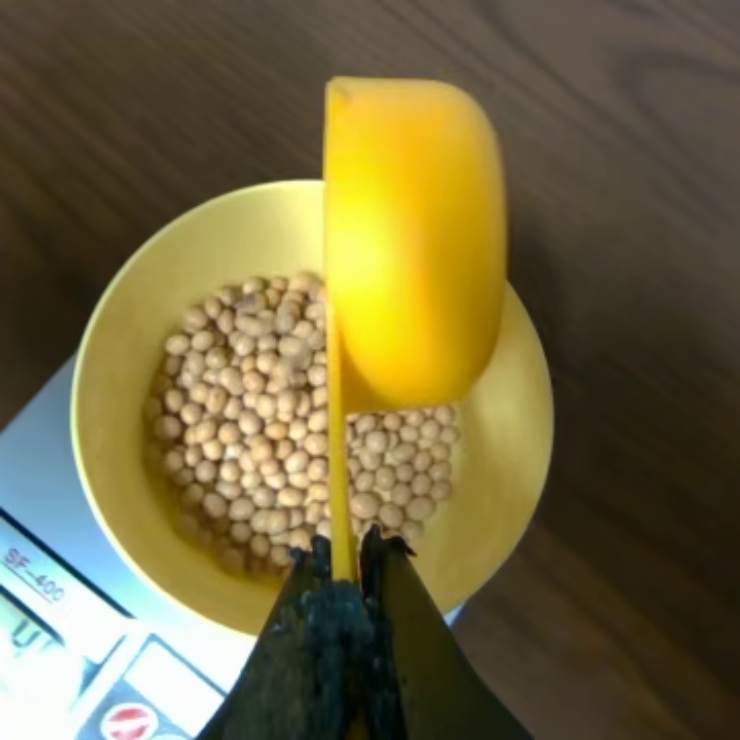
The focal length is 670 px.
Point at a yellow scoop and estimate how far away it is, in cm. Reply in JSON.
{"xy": [412, 163], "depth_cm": 10.4}
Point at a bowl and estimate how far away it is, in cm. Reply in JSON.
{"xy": [247, 235], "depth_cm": 19.0}
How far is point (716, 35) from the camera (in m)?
0.329
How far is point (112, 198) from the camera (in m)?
0.270
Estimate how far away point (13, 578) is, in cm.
20.4
